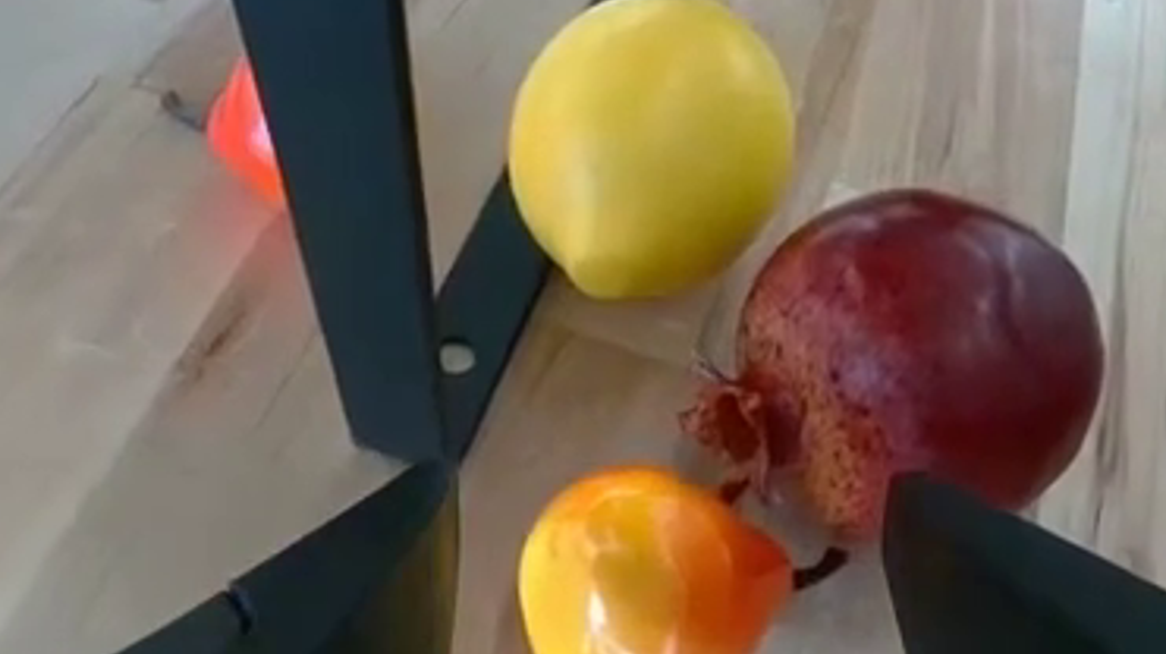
Input: After a horizontal flip of the picture, which one should I tell a viewer is the rightmost, the pomegranate or the yellow lemon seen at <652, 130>?
Output: the yellow lemon
Input: Which direction, left or right, would a camera pan that heads toward the pomegranate?
Output: right
Input: If y counts upward from the bottom of the image, does max(y of the small orange fruit seen at <652, 580>, y of the yellow lemon) equal the y of the small orange fruit seen at <652, 580>?
Output: no
Input: Treating the image as a 2D array with row 0 at the bottom, is the yellow lemon in a higher-numbered row than the pomegranate?
Output: yes
